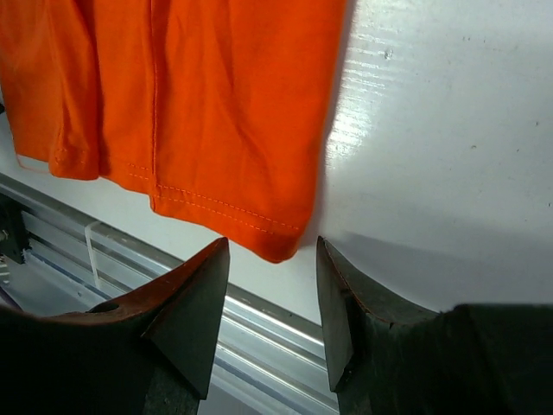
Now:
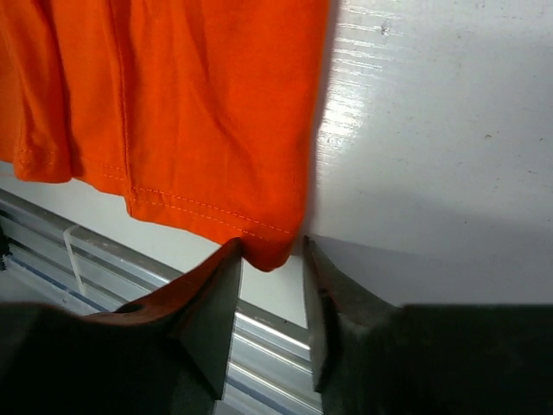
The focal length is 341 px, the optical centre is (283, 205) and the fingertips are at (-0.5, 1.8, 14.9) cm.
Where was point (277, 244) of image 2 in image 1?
[286, 240]
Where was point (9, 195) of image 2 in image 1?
[35, 192]
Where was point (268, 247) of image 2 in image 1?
[278, 243]
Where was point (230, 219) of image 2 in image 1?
[244, 216]
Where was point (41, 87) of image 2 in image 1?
[80, 94]
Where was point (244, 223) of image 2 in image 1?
[257, 220]
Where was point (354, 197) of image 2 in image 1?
[358, 199]
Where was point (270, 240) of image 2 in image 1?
[280, 236]
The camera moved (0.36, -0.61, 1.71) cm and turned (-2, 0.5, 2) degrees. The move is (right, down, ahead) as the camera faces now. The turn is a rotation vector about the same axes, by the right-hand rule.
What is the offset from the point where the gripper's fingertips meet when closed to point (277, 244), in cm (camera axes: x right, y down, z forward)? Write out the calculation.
In image 1: (286, 240)
Lens distortion: small
With the camera's turn undone = (286, 240) rotated by (2, -0.5, -2) degrees = (284, 228)
Disparity in y = 228 - 244 = -16 px
Pixels from centre = 228 - 205 = 23 px
Depth = (focal length * move down - pixels from centre * move ahead) / disparity = (341 * (-0.61) - 23 * 1.71) / (-16) = (-208.01 - 39.33) / (-16) = -247.34 / (-16) = 15.5 cm
Right of the camera = (x - centre x) * depth / focal length = (277 - 283) * 15.5 / 341 = -0.3 cm
Down from the camera = (y - centre y) * depth / focal length = (244 - 205) * 15.5 / 341 = 1.8 cm
From the fingertips = (right, down, depth) - fingertips = (-0.3, 1.8, 15.5) - (-0.5, 1.8, 14.9) = (0.2, 0.0, 0.6) cm
If I closed now, would that point be between the fingertips? yes
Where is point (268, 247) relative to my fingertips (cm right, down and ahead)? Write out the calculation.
In image 1: (278, 243)
Lens distortion: small
With the camera's turn undone = (278, 243) rotated by (2, -0.5, -2) degrees = (276, 231)
Disparity in y = 231 - 247 = -16 px
Pixels from centre = 231 - 205 = 26 px
Depth = (focal length * move down - pixels from centre * move ahead) / disparity = (341 * (-0.61) - 26 * 1.71) / (-16) = (-208.01 - 44.46) / (-16) = -252.47 / (-16) = 15.8 cm
Right of the camera = (x - centre x) * depth / focal length = (268 - 283) * 15.8 / 341 = -0.7 cm
Down from the camera = (y - centre y) * depth / focal length = (247 - 205) * 15.8 / 341 = 1.9 cm
From the fingertips = (right, down, depth) - fingertips = (-0.7, 1.9, 15.8) - (-0.5, 1.8, 14.9) = (-0.2, 0.1, 0.9) cm
If I closed now, would that point be between the fingertips? yes
